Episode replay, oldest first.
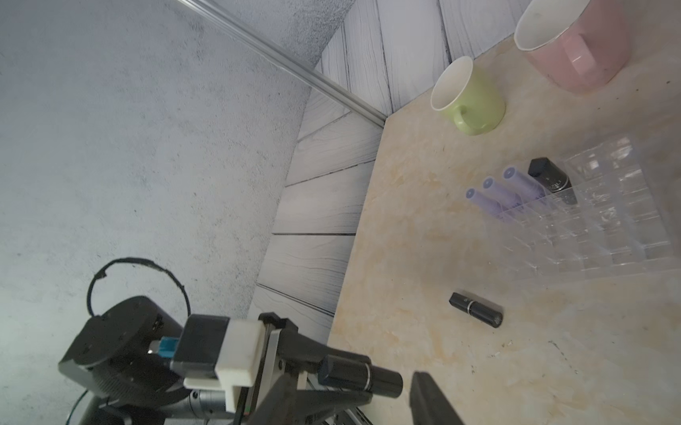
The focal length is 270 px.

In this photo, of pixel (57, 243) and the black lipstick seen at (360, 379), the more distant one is pixel (57, 243).
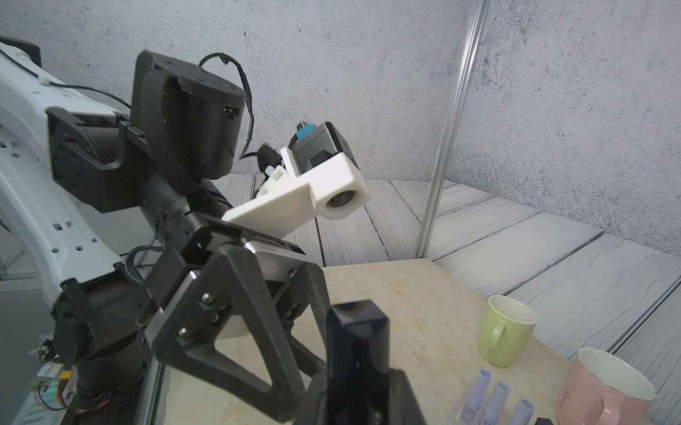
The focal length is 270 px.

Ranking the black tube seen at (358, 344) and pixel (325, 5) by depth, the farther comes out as pixel (325, 5).
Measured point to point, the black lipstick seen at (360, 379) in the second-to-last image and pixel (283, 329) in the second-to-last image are 2.9 in apart.
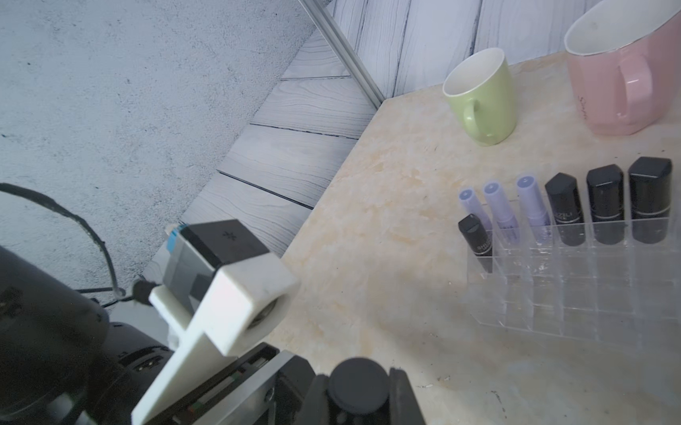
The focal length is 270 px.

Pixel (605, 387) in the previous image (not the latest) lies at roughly 12.3 in from the camera.
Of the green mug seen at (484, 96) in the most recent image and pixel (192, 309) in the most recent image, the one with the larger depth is the green mug seen at (484, 96) in the most recent image.
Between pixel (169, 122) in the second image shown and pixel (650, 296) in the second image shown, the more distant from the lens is pixel (650, 296) in the second image shown.
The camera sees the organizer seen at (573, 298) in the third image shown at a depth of 9.1 in.
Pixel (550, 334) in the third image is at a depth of 9.0 in.
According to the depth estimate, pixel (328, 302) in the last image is 17.5 in from the camera.
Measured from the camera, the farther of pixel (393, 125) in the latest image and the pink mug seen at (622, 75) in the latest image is pixel (393, 125) in the latest image.
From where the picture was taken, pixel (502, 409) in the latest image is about 8.8 in away.
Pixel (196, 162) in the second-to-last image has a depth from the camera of 7.8 in.
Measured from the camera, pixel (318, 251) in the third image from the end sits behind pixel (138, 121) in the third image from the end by 6.1 in.
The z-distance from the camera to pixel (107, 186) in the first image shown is 22.6 in.
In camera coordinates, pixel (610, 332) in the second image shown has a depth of 18.3 in.
